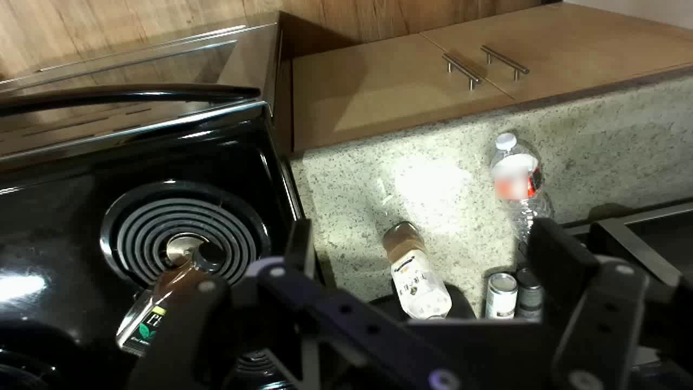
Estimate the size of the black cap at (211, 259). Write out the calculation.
Physical size: about 4.5 cm
Endpoints: (196, 248), (221, 267)
Size in the image = sqrt((221 - 196)^2 + (267 - 248)^2) = 31 px
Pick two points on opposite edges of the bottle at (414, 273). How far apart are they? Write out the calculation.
Physical size: about 6.2 cm
Endpoints: (394, 283), (430, 266)
Size in the image = sqrt((430 - 394)^2 + (283 - 266)^2) = 40 px
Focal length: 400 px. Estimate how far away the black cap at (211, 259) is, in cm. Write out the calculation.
Depth = focal length * physical size / size in the image = 400 * 4.5 / 31 = 58.1 cm
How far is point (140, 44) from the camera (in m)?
1.253
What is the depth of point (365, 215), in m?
0.656
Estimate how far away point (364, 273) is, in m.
0.724
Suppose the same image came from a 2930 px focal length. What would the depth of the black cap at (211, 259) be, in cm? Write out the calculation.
Depth = focal length * physical size / size in the image = 2930 * 4.5 / 31 = 425.3 cm
